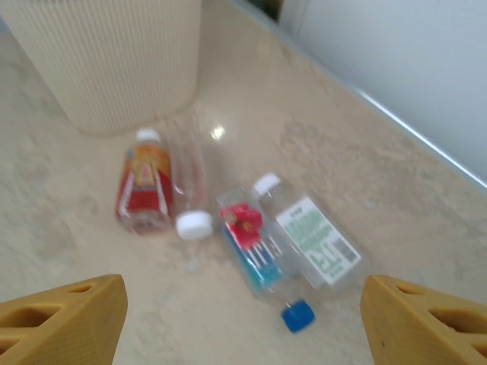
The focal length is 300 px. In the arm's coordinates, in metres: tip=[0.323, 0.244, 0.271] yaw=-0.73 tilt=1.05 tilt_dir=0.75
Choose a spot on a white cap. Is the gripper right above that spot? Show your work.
White cap: at (195, 225)
Spot straight below the gripper: (210, 348)
Gap right in the image ~ -0.025 m
Gap up in the image ~ 0.112 m
Image right, in the arm's axes = (cos(yaw), sin(yaw)) = (cos(-0.73), sin(-0.73)) = (0.745, -0.667)
Image up, in the arm's axes = (-sin(yaw), cos(yaw)) = (0.667, 0.745)
Move = gap right * image right + gap up * image up = -0.025 * (0.745, -0.667) + 0.112 * (0.667, 0.745) = (0.056, 0.100) m
Goal = tip + move = (0.323, 0.244) + (0.056, 0.100) = (0.379, 0.344) m
Length of the move = sqrt(0.056**2 + 0.100**2) = 0.115 m
Lined up (within 0.02 m)? 0.115 >= 0.02, so no
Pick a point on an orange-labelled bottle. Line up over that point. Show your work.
Orange-labelled bottle: at (141, 186)
Spot straight below the gripper: (210, 348)
Gap right in the image ~ -0.087 m
Gap up in the image ~ 0.150 m
Image right, in the arm's axes = (cos(yaw), sin(yaw)) = (cos(-0.73), sin(-0.73)) = (0.745, -0.667)
Image up, in the arm's axes = (-sin(yaw), cos(yaw)) = (0.667, 0.745)
Move = gap right * image right + gap up * image up = -0.087 * (0.745, -0.667) + 0.150 * (0.667, 0.745) = (0.035, 0.170) m
Goal = tip + move = (0.323, 0.244) + (0.035, 0.170) = (0.358, 0.414) m
Length of the move = sqrt(0.035**2 + 0.170**2) = 0.174 m
Lined up before the move (within 0.02 m)? 0.174 >= 0.02, so no
